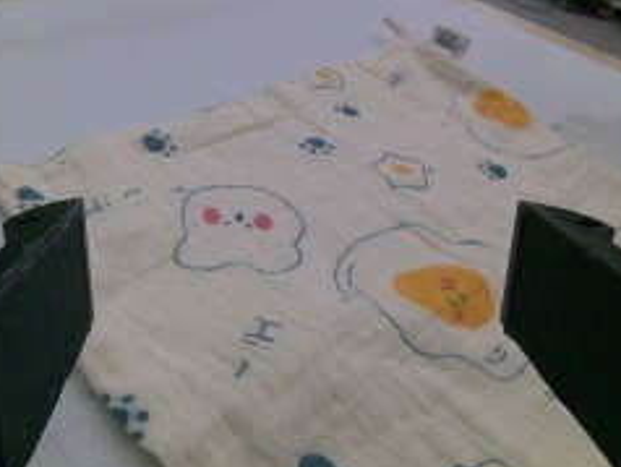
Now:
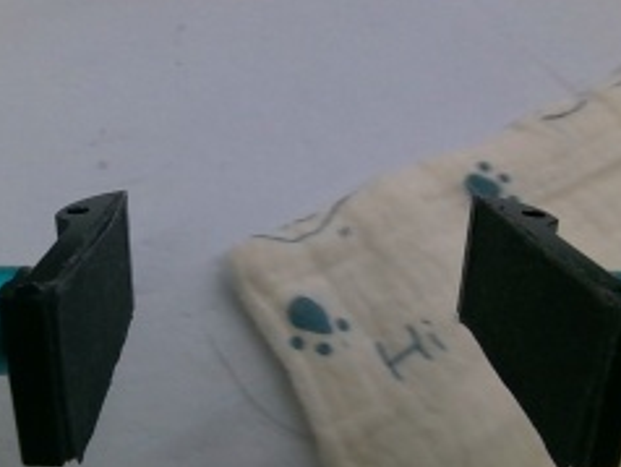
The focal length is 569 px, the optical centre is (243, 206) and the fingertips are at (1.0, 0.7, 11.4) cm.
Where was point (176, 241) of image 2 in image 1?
out of view
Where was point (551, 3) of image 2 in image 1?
[220, 59]
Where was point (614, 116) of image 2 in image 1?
[244, 109]
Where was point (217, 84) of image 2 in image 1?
out of view
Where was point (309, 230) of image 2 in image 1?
[39, 162]
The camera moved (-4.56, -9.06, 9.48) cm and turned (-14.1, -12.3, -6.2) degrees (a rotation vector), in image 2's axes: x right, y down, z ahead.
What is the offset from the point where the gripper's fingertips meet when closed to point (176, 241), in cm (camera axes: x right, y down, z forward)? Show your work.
Match in image 1: out of view, so can't triangulate
Depth ≈ 14.4 cm
Right of the camera = (x - centre x) · depth / focal length = (176 - 243) · 14.4 / 569 = -1.7 cm
Down from the camera = (y - centre y) · depth / focal length = (241 - 206) · 14.4 / 569 = 0.9 cm
Offset = (right, down, depth) - fingertips = (-1.7, 0.9, 14.4) - (1.0, 0.7, 11.4) = (-2.7, 0.2, 3.0) cm
Would the fingertips close on that exact spot? no
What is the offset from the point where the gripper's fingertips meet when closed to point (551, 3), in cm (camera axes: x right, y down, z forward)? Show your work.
Match in image 1: (220, 59)
Lens distortion: small
With the camera's turn undone = (220, 59) rotated by (14.1, 12.3, 6.2) degrees = (374, -104)
Disparity in x = 374 - 551 = -177 px
Pixels from centre = 374 - 243 = 131 px
Depth = (focal length · move right - pixels from centre · move ahead) / disparity = (569 · (-4.56) - 131 · 9.48) / (-177) = (-2594.64 - 1241.88) / (-177) = -3836.52 / (-177) = 21.7 cm
Right of the camera ≈ 12.0 cm
Down from the camera ≈ -7.8 cm
Offset = (right, down, depth) - fingertips = (12.0, -7.8, 21.7) - (1.0, 0.7, 11.4) = (11.0, -8.5, 10.3) cm
Would the fingertips close on that exact spot? no
